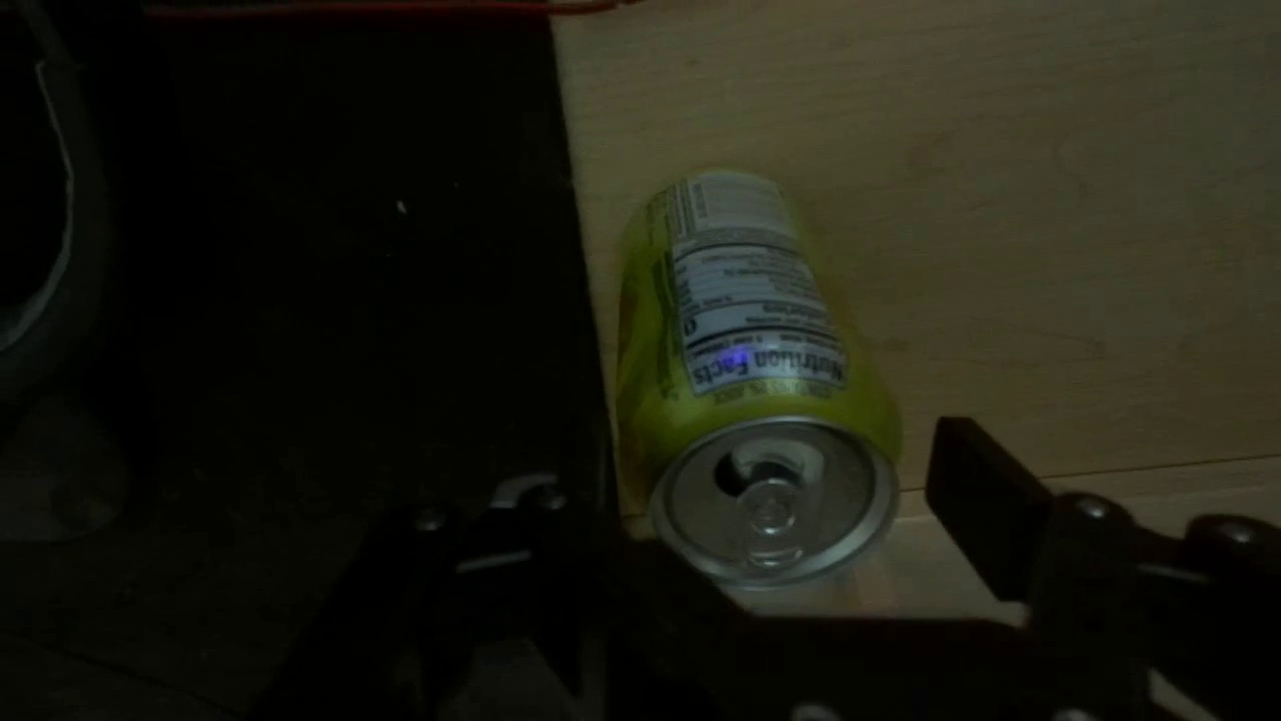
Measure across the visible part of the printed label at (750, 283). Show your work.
True size ≈ 3.6 cm
Edge pixels: (676, 293), (813, 275)
Size in pixels = √((813 − 676)² + (293 − 275)²) = 138 px
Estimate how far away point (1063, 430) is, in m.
0.307
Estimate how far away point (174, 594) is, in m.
0.357
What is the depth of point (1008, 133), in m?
0.231
